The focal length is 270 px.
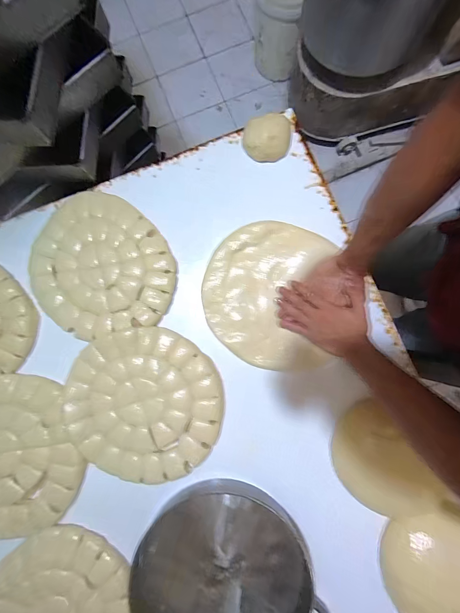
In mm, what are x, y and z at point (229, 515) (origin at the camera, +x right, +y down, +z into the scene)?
(0, 401, 511)

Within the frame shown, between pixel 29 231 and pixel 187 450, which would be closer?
pixel 187 450

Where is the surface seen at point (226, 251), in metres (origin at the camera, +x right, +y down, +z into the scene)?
(-0.006, -0.114, 0.552)

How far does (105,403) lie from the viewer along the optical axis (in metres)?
0.523

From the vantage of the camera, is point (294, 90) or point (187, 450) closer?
point (187, 450)

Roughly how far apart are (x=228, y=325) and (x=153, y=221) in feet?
0.908

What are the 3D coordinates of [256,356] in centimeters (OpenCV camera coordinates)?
(5.2, 9.9, 52.8)

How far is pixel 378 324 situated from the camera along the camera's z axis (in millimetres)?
552

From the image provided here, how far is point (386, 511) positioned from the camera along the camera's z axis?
1.562 ft

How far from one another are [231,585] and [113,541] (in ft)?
0.778

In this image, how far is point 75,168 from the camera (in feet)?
1.809

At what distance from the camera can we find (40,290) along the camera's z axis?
0.556 meters

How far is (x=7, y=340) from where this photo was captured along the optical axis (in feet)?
1.784

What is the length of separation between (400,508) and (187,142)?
71.70 inches

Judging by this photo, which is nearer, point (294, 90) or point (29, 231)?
point (29, 231)

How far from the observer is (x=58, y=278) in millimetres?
558

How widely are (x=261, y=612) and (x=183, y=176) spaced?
88.3 centimetres

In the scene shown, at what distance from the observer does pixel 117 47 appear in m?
1.447

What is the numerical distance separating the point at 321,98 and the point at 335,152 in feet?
0.936

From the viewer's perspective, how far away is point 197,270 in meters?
0.578

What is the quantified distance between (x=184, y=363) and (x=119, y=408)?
0.154 meters
